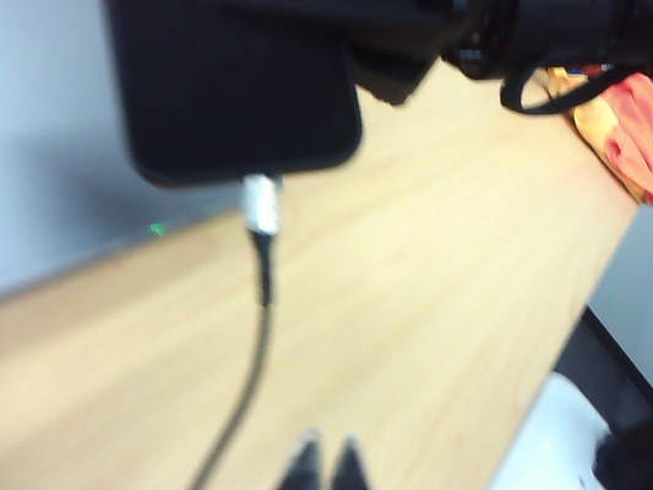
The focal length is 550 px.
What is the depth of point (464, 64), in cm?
22.7
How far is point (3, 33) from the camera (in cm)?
24.3
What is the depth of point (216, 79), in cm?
17.6
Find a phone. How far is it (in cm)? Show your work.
Position in the image: (232, 93)
Edges: (118, 70), (333, 33)
Size in pixels = √((333 − 118)² + (70 − 33)²) = 218 px
Actual size ≈ 6.9 cm
Distance from the camera = focal length × actual size ÷ size in pixels = 550 × 6.9 ÷ 218 = 17.4 cm
